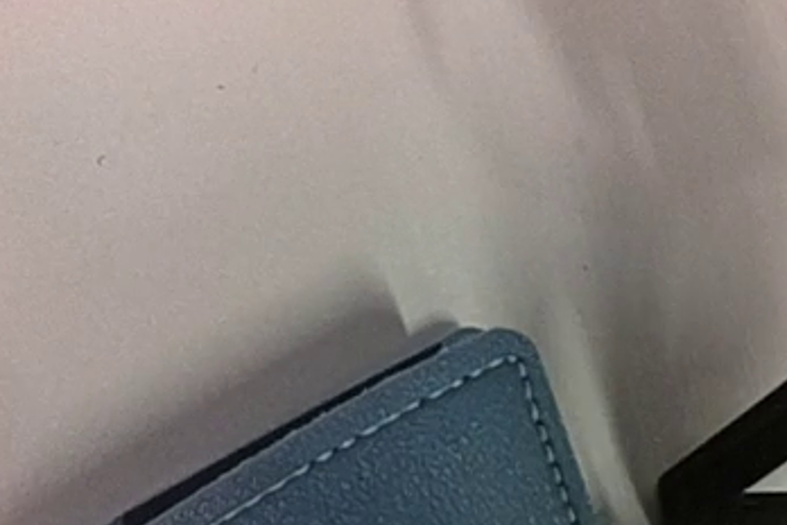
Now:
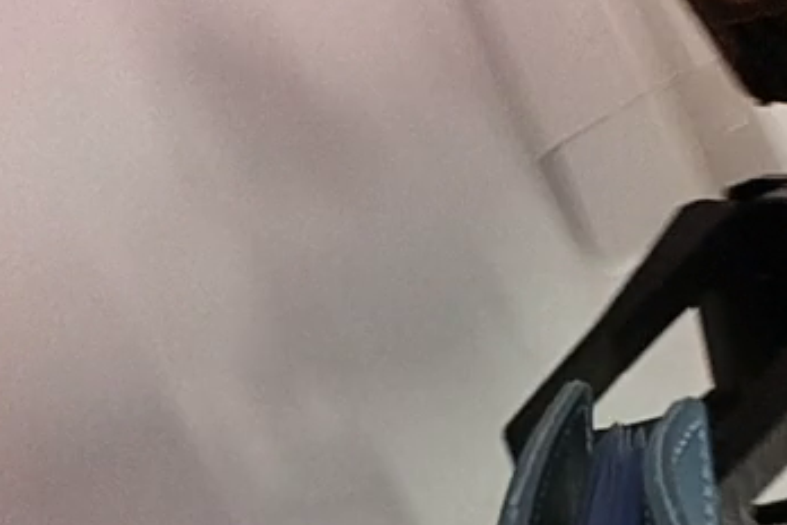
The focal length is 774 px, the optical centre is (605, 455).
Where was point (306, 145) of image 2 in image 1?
out of view
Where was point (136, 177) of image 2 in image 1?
out of view
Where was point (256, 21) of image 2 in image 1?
out of view
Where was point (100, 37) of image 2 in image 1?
out of view
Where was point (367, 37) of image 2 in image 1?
out of view
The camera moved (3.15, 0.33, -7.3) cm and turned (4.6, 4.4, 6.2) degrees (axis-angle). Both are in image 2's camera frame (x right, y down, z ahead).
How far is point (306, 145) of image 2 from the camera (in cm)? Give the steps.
Match in image 1: out of view, so can't triangulate
Depth by eye ≈ 18.2 cm
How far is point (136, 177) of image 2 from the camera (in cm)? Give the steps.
Match in image 1: out of view, so can't triangulate
Depth by eye ≈ 14.7 cm
